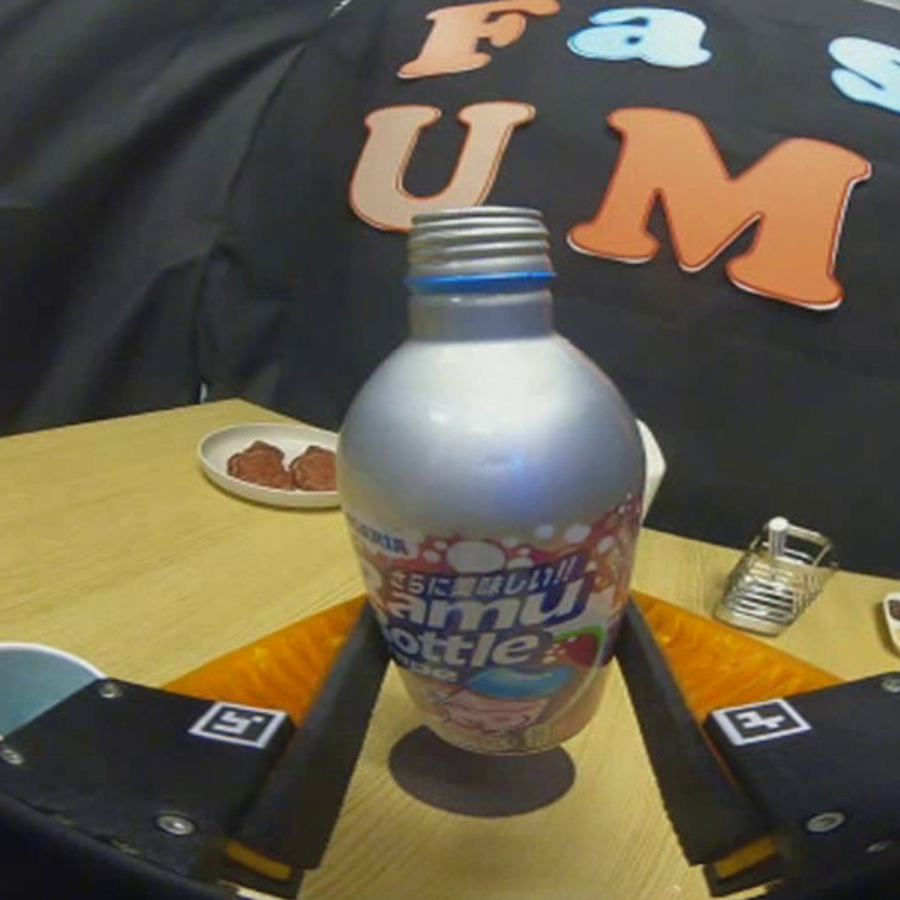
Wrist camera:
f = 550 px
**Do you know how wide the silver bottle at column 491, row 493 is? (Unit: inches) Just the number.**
2.4

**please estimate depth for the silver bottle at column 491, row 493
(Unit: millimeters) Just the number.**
92

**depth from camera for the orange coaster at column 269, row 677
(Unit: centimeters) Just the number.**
9.8

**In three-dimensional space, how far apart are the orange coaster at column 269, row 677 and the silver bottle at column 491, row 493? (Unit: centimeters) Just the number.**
6.8

